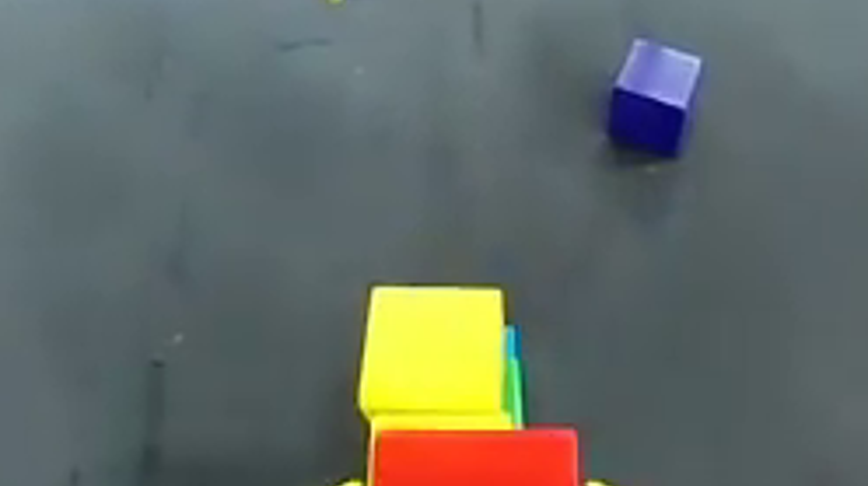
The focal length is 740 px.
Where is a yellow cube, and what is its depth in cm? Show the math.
Pixel: (432, 358)
Edge pixels: (365, 354), (505, 354)
Apparent span = 505 - 365 = 140 px
Physical span: about 3.1 cm
Distance from the camera = focal length * physical span / apparent span = 740 * 3.1 / 140 = 16.4 cm
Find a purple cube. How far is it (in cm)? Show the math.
Pixel: (652, 103)
Edge pixels: (638, 150), (668, 45)
Apparent span = sqrt((668 - 638)^2 + (150 - 45)^2) = 109 px
Physical span: about 4.5 cm
Distance from the camera = focal length * physical span / apparent span = 740 * 4.5 / 109 = 30.6 cm
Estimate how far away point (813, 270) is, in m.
0.266
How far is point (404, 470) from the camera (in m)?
0.106
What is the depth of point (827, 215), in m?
0.280
